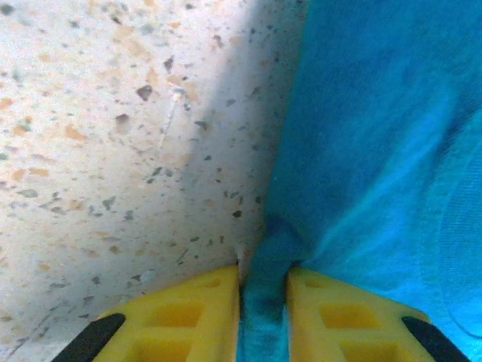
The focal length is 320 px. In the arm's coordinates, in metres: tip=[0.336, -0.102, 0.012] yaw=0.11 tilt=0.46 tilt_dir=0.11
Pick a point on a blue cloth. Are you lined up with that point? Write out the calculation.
Blue cloth: pixel (393, 187)
Spot straight below the gripper: (262, 283)
Error right in the picture ≈ 0.038 m
Error up in the picture ≈ 0.026 m
Picture right, in the arm's axes = (cos(yaw), sin(yaw)) = (cos(0.11), sin(0.11)) = (0.994, 0.110)
Picture up, in the arm's axes = (-sin(yaw), cos(yaw)) = (-0.110, 0.994)
Move = error right × picture right + error up × picture up = 0.038 × (0.994, 0.110) + 0.026 × (-0.110, 0.994) = (0.035, 0.030) m
New position = tip + move = (0.336, -0.102) + (0.035, 0.030) = (0.371, -0.072) m
Distance to move = √(0.035² + 0.030²) = 0.046 m
Lined up (within 0.02 m)? 0.046 ≥ 0.02, so no
